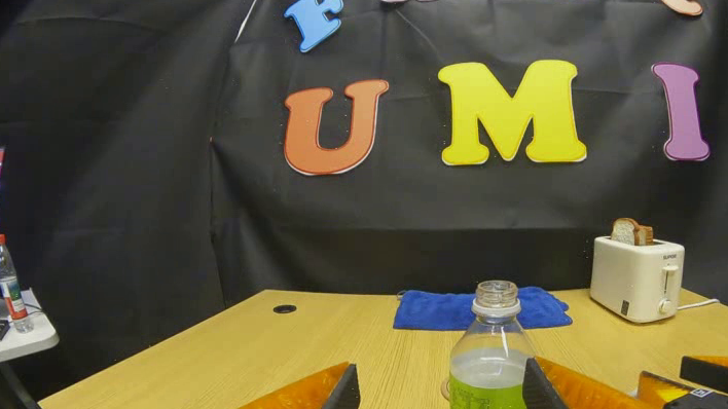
I want to know how far the surface at (677,352) is from the camera. Round it. Answer in a sentence.
The depth is 24 centimetres.
From the camera's viewpoint, is the surface at (234,66) closer in than the surface at (395,341)? Answer yes or no.
no
Tell me if the surface at (224,339) is farther away than the surface at (578,356). Answer yes or no.
yes
